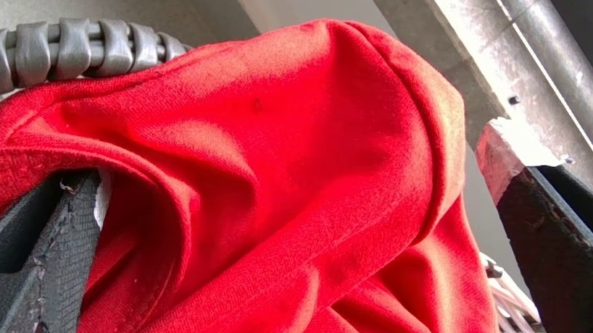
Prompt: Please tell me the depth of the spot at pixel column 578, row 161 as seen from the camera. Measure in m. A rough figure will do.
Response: Close to 0.38 meters.

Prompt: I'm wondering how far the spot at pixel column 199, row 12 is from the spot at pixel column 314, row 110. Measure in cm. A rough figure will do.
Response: Around 48 centimeters, point to point.

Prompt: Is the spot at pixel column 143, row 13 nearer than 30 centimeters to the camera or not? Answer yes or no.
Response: No

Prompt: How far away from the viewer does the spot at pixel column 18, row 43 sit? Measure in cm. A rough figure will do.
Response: Estimated at 9 centimeters.

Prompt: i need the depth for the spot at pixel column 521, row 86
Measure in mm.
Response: Looks like 365 millimeters.

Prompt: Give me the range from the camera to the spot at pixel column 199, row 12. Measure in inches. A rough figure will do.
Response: Roughly 22 inches from the viewpoint.

